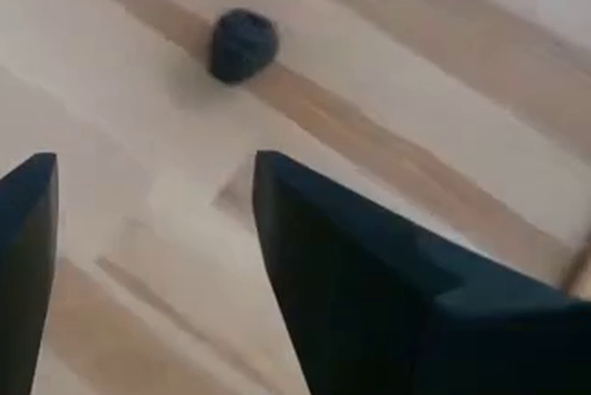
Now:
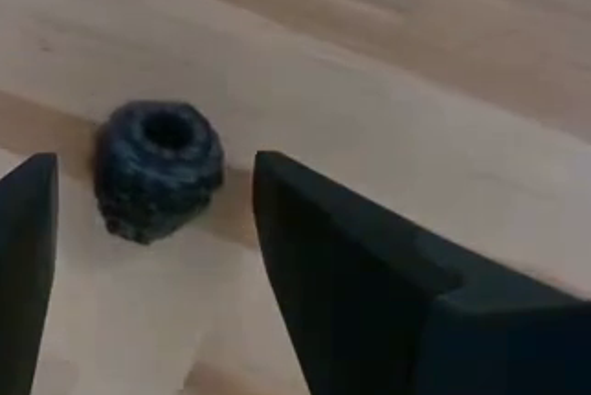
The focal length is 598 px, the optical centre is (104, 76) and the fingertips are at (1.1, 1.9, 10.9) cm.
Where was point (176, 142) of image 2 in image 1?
[261, 26]
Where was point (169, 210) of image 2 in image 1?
[250, 63]
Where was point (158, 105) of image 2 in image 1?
[251, 12]
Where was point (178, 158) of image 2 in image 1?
[261, 33]
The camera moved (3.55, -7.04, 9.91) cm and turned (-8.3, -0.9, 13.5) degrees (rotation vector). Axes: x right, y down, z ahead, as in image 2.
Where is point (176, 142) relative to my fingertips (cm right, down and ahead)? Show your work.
Match in image 1: (261, 26)
Lens distortion: small
With the camera's turn undone = (261, 26) rotated by (8.3, 0.9, -13.5) degrees = (249, -101)
Disparity in y = -101 - 142 = -243 px
Pixels from centre = -101 - 76 = -177 px
Depth = (focal length * move down - pixels from centre * move ahead) / disparity = (598 * (-7.04) - (-177) * 9.91) / (-243) = (-4209.92 - (-1754.07)) / (-243) = -2455.85 / (-243) = 10.1 cm
Right of the camera = (x - centre x) * depth / focal length = (176 - 104) * 10.1 / 598 = 1.2 cm
Down from the camera = (y - centre y) * depth / focal length = (142 - 76) * 10.1 / 598 = 1.1 cm
Offset = (right, down, depth) - fingertips = (1.2, 1.1, 10.1) - (1.1, 1.9, 10.9) = (0.1, -0.8, -0.8) cm
Would closing now pinch that exact spot? yes
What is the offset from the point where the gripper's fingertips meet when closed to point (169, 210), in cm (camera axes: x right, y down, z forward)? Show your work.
Match in image 1: (250, 63)
Lens distortion: small
With the camera's turn undone = (250, 63) rotated by (8.3, 0.9, -13.5) degrees = (245, -60)
Disparity in y = -60 - 210 = -270 px
Pixels from centre = -60 - 76 = -136 px
Depth = (focal length * move down - pixels from centre * move ahead) / disparity = (598 * (-7.04) - (-136) * 9.91) / (-270) = (-4209.92 - (-1347.76)) / (-270) = -2862.16 / (-270) = 10.6 cm
Right of the camera = (x - centre x) * depth / focal length = (169 - 104) * 10.6 / 598 = 1.2 cm
Down from the camera = (y - centre y) * depth / focal length = (210 - 76) * 10.6 / 598 = 2.4 cm
Offset = (right, down, depth) - fingertips = (1.2, 2.4, 10.6) - (1.1, 1.9, 10.9) = (0.1, 0.5, -0.3) cm
Would closing now pinch that exact spot? yes
